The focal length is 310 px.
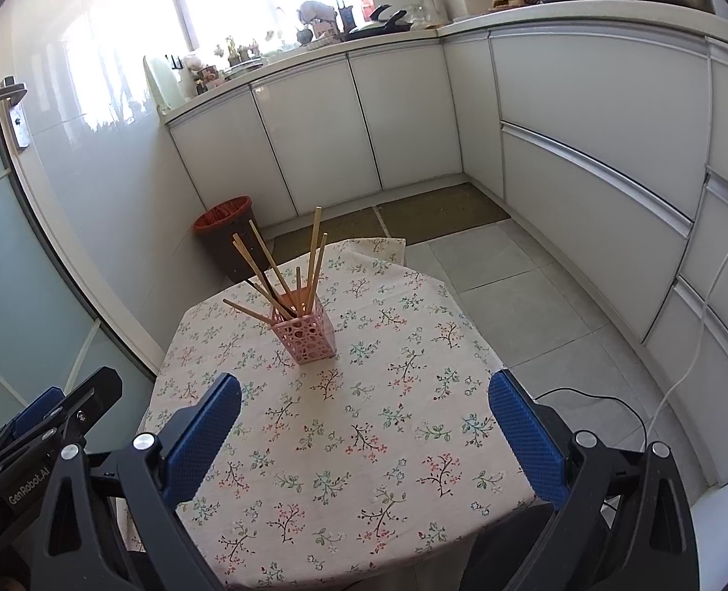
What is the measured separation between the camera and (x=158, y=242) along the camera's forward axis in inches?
33.94

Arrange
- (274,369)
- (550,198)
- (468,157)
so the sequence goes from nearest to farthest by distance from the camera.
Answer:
(274,369)
(550,198)
(468,157)

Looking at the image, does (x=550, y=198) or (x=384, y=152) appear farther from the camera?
(x=384, y=152)

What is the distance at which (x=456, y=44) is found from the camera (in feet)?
2.74

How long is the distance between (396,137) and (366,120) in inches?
5.95

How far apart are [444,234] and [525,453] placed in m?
1.13

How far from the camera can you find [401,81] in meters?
1.04

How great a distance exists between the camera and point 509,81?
679 millimetres

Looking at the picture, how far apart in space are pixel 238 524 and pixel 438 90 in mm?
1481

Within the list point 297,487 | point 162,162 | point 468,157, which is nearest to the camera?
point 297,487

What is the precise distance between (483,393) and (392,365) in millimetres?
143

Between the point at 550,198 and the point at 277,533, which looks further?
the point at 550,198

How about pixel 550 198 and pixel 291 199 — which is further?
pixel 291 199

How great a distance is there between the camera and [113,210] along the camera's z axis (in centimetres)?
64.4

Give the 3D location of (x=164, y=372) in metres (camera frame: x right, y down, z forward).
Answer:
(-0.437, 0.171, 0.560)

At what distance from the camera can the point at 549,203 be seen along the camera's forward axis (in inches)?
29.98

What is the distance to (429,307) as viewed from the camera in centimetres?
52.3

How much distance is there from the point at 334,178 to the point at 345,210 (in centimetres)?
17.5

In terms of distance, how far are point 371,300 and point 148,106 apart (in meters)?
1.17

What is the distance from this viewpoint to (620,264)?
1.741 feet

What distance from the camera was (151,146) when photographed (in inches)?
33.49

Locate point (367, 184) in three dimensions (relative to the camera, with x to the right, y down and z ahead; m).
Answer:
(0.013, -0.501, 1.328)

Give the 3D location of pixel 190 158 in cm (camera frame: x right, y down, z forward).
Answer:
(-75.4, -59.1, 108.8)
